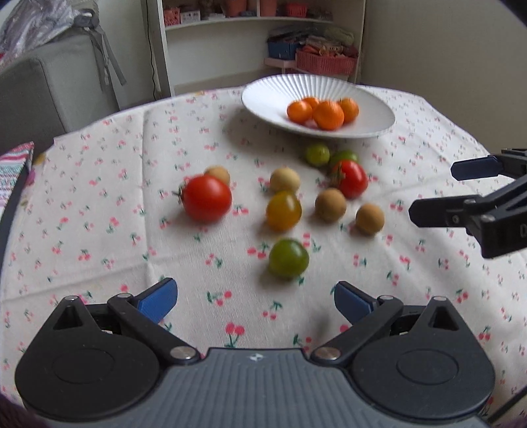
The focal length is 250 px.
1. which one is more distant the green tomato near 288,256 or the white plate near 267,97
The white plate, by depth.
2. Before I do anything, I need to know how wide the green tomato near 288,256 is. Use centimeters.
Probably around 2.7 centimeters.
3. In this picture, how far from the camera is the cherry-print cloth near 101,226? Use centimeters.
20.3 centimeters, roughly.
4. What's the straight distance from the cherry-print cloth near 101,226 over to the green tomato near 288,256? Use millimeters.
The distance is about 176 millimeters.
